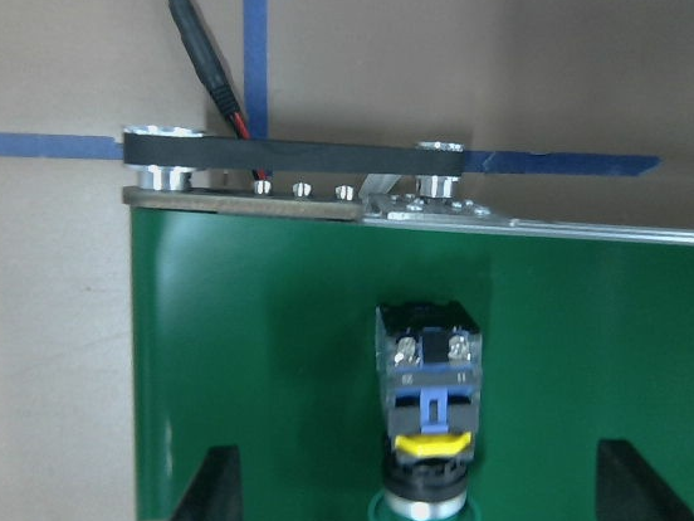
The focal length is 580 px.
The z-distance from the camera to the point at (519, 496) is 0.224 m.
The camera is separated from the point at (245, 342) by 0.207 m.
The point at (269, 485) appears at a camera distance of 0.219 m.
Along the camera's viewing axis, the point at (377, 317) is 0.204 m out.
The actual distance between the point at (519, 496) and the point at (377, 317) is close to 0.092 m.
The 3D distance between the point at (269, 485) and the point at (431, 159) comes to 0.136 m.
